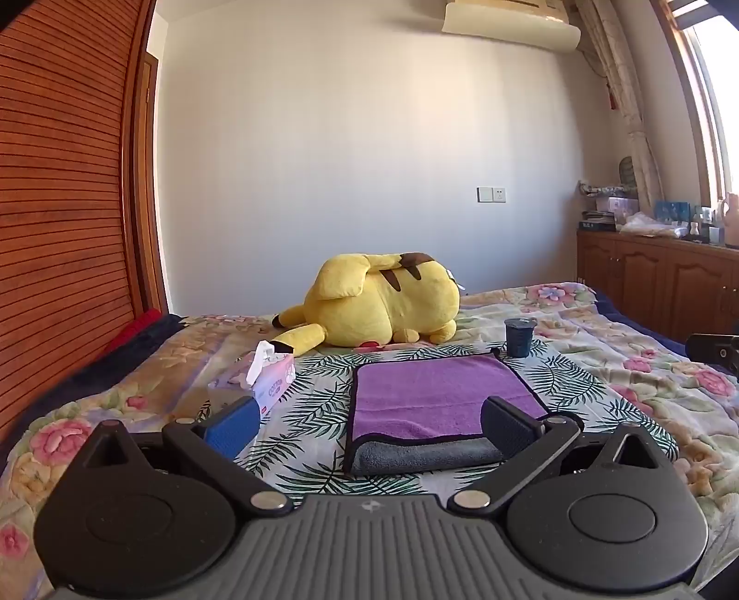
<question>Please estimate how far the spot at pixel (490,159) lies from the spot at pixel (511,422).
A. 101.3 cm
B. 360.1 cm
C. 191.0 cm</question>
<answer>C</answer>
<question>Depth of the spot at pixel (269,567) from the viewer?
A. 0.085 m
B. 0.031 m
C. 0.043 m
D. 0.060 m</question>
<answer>C</answer>
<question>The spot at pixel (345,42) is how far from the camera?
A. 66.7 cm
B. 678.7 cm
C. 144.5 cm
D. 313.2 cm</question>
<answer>C</answer>
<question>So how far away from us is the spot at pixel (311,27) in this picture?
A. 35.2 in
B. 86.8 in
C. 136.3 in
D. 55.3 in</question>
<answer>D</answer>
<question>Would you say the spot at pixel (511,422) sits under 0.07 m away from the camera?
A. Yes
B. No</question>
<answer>B</answer>
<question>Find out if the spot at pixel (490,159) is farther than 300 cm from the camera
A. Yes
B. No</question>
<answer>B</answer>
